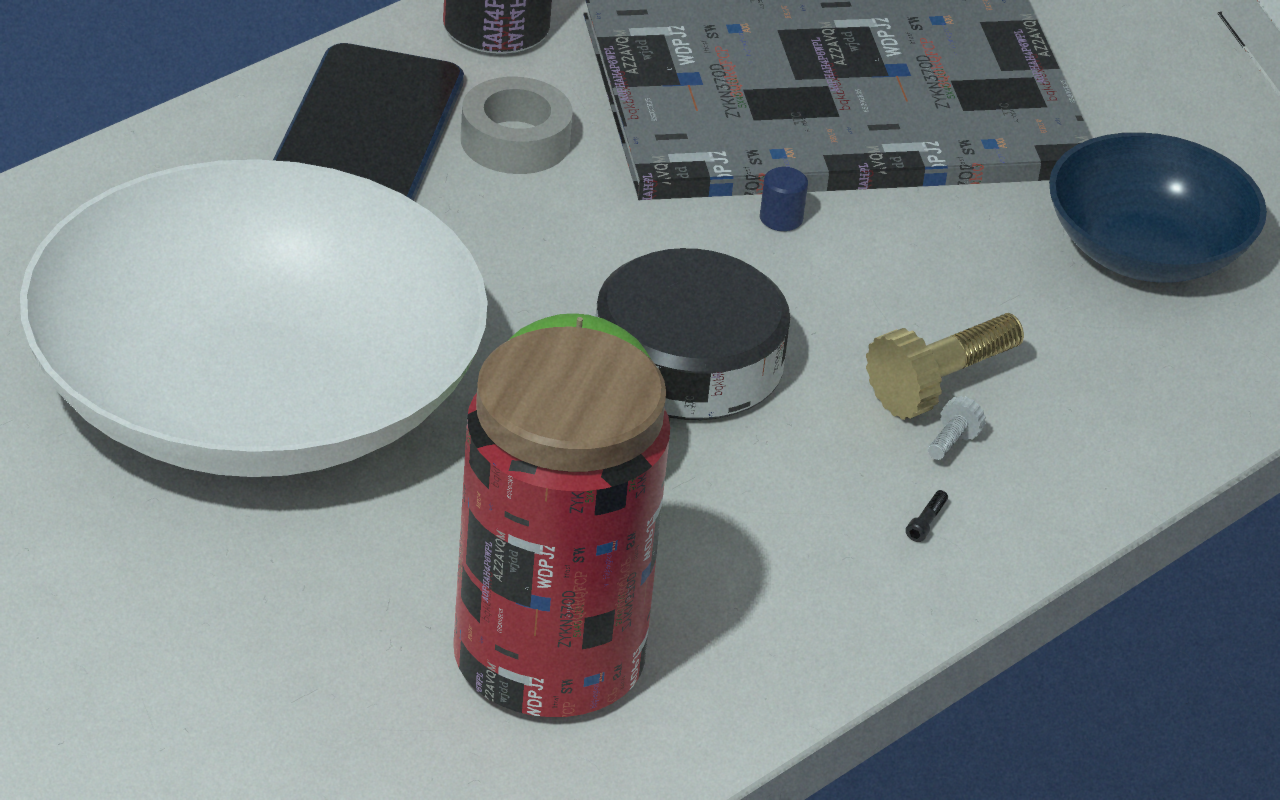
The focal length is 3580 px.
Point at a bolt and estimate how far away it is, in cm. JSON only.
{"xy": [923, 366], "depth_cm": 154.7}
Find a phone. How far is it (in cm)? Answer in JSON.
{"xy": [373, 115], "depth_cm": 169.7}
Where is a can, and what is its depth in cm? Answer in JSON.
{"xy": [702, 327], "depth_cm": 155.2}
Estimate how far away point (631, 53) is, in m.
1.75
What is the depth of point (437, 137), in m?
1.69
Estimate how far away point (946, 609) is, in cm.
147.9
